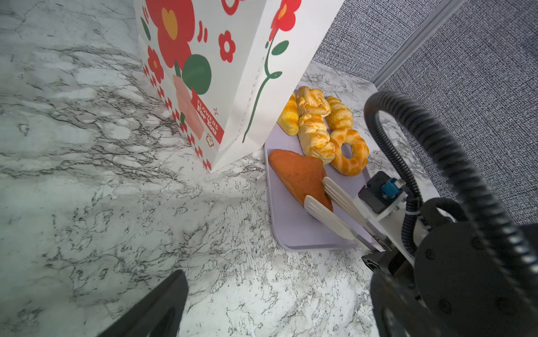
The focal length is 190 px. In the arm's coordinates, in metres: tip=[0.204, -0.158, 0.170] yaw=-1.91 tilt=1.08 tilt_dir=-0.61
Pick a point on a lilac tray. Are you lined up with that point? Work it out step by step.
Lilac tray: at (299, 233)
Where the gripper would land if lowered straight down: (212, 292)
Offset right in the image ≈ 0.126 m
Offset up in the image ≈ 0.076 m
Image right, in the arm's axes = (cos(yaw), sin(yaw)) = (cos(-1.91), sin(-1.91)) = (-0.333, -0.943)
Image up, in the arm's axes = (-sin(yaw), cos(yaw)) = (0.943, -0.333)
Move = offset right × image right + offset up × image up = 0.126 × (-0.333, -0.943) + 0.076 × (0.943, -0.333) = (0.030, -0.144) m
Goal = tip + move = (0.204, -0.158) + (0.030, -0.144) = (0.234, -0.302) m
Distance to move = √(0.030² + (-0.144)²) = 0.147 m
Lined up (within 0.02 m)? 0.147 ≥ 0.02, so no
